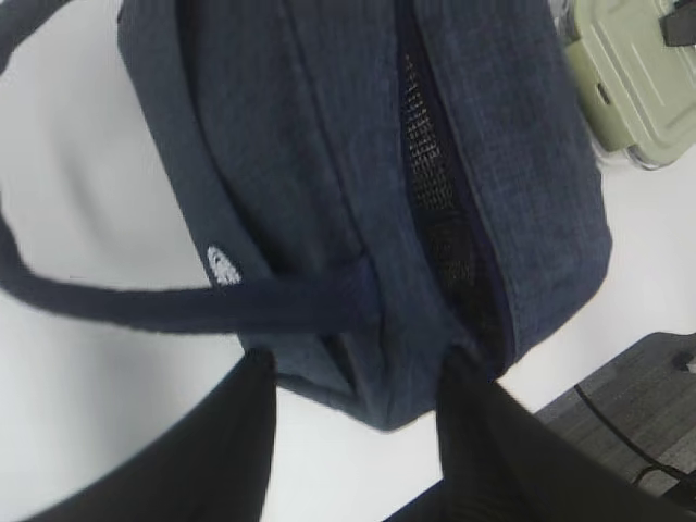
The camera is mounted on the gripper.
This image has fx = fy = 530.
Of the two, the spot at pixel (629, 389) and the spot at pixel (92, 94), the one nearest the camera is the spot at pixel (92, 94).
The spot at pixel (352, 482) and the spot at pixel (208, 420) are 28 cm apart.
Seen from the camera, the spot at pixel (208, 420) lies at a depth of 9 cm.
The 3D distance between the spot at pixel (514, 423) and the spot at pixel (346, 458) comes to 28 cm.
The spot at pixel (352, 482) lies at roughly 34 cm from the camera.
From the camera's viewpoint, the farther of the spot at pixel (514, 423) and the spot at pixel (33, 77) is the spot at pixel (33, 77).
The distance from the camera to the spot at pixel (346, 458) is 34 cm.
